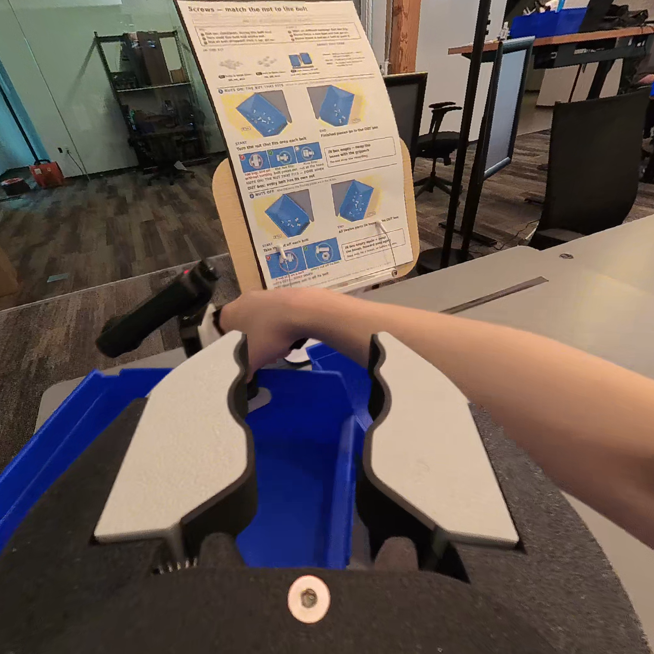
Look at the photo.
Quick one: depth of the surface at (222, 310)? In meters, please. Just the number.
0.340
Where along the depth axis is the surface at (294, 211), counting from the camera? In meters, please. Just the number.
0.552
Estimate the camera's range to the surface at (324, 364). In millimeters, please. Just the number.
505
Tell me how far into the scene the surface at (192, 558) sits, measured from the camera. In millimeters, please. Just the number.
61
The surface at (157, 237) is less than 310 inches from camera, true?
Yes.
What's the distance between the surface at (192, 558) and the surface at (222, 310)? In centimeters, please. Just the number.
29.6
